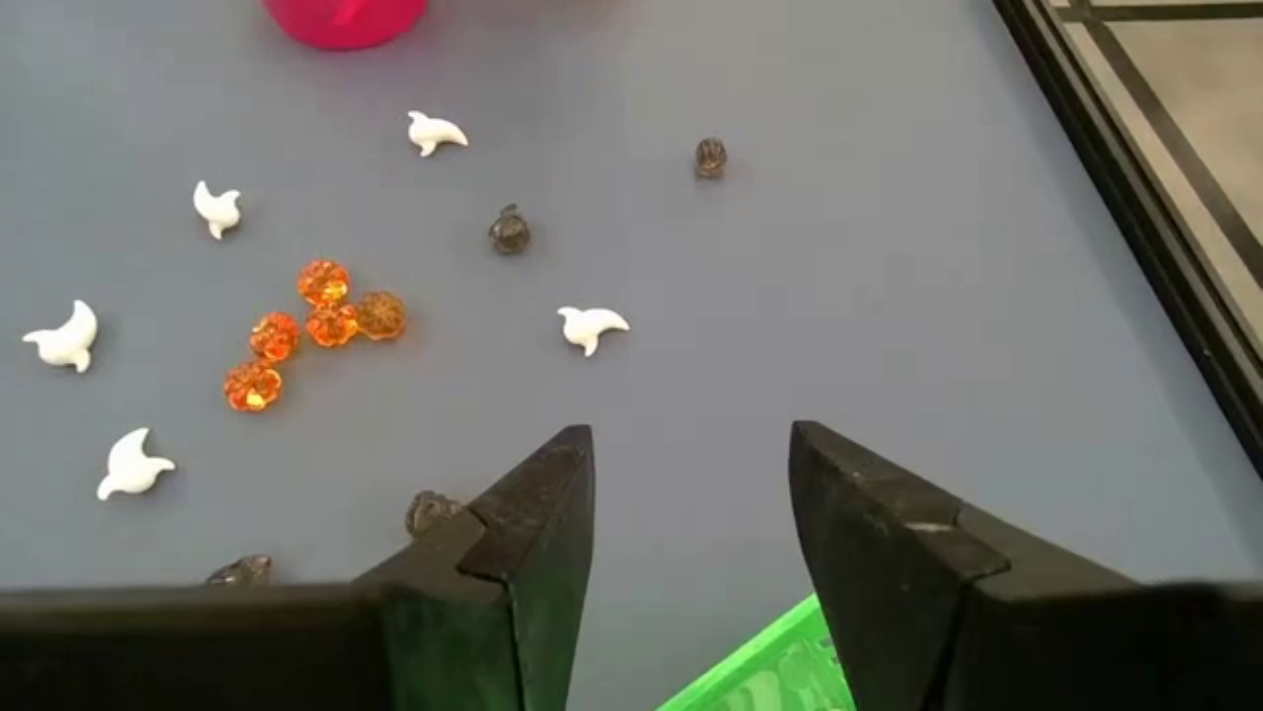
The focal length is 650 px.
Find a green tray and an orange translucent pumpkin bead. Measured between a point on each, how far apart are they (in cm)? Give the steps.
Green tray: at (792, 678), depth ≈ 24.9 cm
Orange translucent pumpkin bead: at (322, 277), depth ≈ 31.3 cm
Offset across the image ≈ 26.8 cm
Depth offset = 31.3 − 24.9 = 6.4 cm
Distance = √(offset across the image² + depth offset²) = √(26.8² + 6.4²) = 27.6 cm
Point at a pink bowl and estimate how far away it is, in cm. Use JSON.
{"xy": [348, 32], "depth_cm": 38.7}
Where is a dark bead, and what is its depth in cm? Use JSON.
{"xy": [510, 230], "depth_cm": 32.9}
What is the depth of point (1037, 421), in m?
0.305
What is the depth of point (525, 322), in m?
0.316
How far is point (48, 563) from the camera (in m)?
0.257
